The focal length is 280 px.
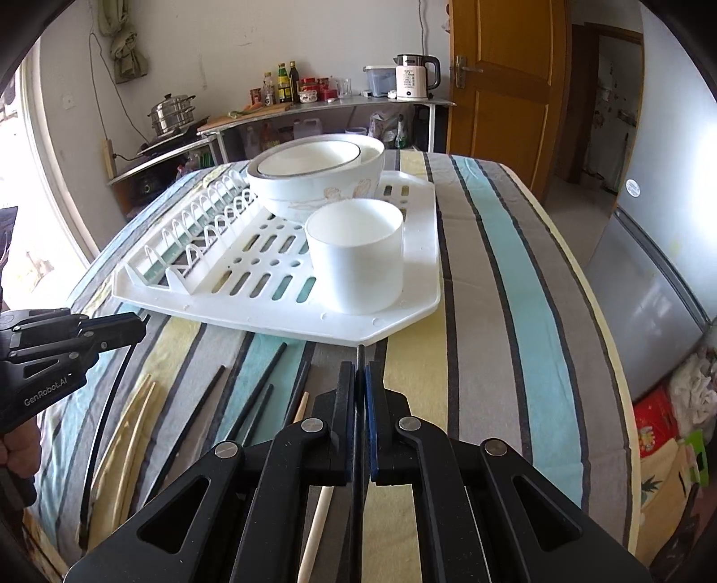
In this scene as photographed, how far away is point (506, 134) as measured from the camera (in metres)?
1.18

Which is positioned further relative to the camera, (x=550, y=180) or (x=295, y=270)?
(x=550, y=180)

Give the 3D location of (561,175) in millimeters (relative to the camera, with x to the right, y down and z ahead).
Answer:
(2247, -1382, 2166)

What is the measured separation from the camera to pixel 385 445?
6.8cm

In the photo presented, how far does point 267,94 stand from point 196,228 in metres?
1.40

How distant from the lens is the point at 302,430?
7.1 centimetres

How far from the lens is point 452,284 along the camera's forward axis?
23.5 centimetres

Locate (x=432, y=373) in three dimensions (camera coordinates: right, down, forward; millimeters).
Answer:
(52, 50, 180)

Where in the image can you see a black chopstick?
(360, 352)

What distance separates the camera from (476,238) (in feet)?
0.92

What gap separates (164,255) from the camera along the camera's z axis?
10.96 inches

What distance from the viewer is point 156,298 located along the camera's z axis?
23.1 centimetres

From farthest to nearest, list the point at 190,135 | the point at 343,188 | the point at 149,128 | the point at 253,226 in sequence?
the point at 149,128
the point at 190,135
the point at 253,226
the point at 343,188

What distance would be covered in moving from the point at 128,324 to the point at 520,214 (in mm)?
439

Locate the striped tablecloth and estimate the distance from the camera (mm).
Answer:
(502,286), 229 mm

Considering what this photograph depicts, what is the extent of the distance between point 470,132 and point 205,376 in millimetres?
1559

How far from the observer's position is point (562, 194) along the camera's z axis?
6.302ft

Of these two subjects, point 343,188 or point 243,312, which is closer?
point 243,312
